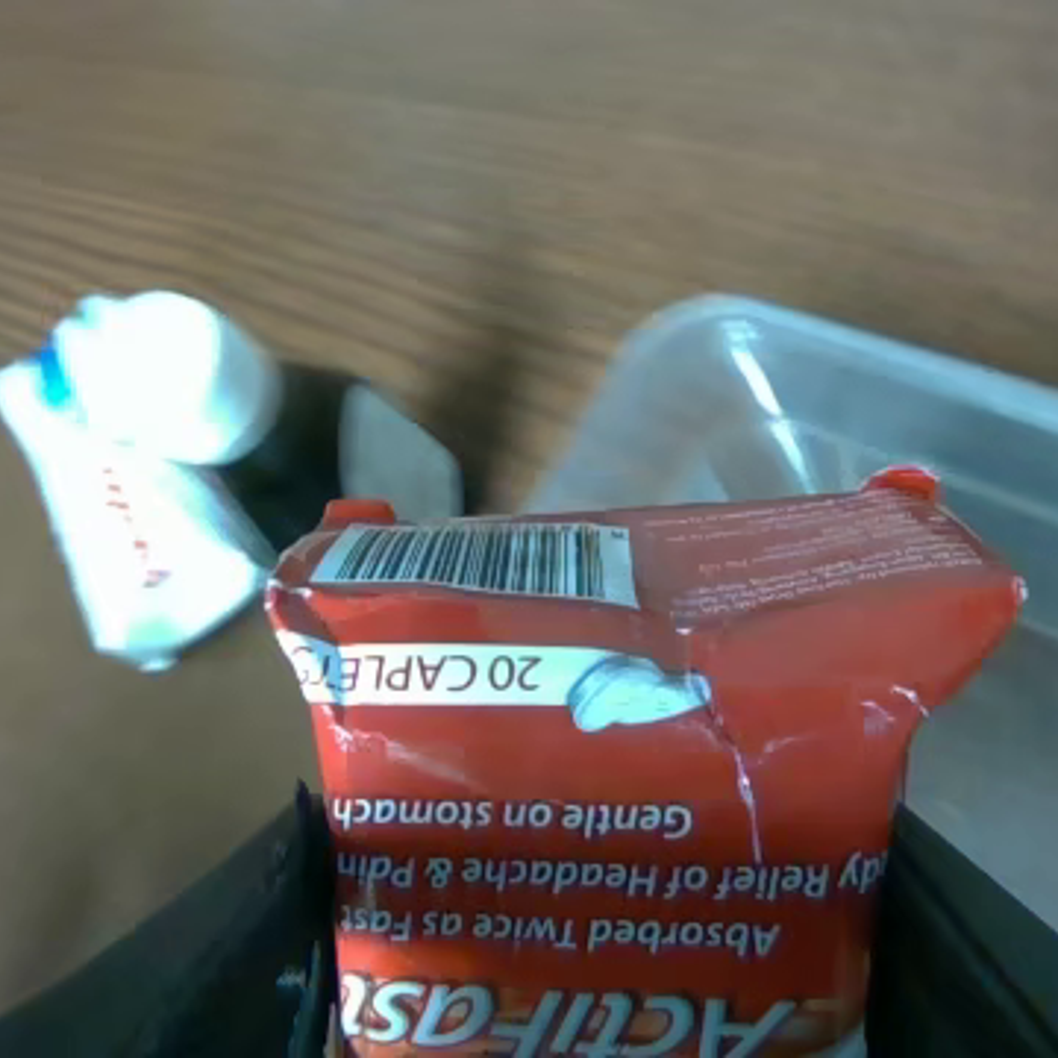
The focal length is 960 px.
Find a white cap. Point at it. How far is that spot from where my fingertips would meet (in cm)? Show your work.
Where the fingertips would meet: at (594, 875), depth: about 9.5 cm
White cap: at (177, 386), depth: about 17.8 cm
Forward = object depth - fingertip depth = 17.8 - 9.5 = 8.3 cm
Right of the fingertips: about -7.8 cm
Down from the fingertips: about -6.1 cm
Straight-line distance = sqrt(forward^2 + right^2 + down^2) = sqrt(8.3^2 + (-7.8)^2 + (-6.1)^2) = 12.9 cm
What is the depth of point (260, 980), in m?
0.08
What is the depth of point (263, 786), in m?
0.27
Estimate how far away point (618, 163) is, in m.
0.30
